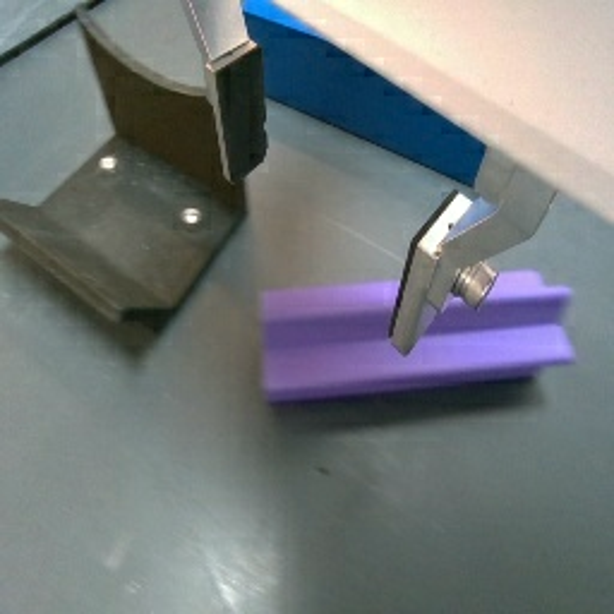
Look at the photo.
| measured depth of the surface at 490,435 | 7.5 inches. |
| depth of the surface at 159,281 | 8.7 inches. |
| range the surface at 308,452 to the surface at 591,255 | 8.4 inches. |
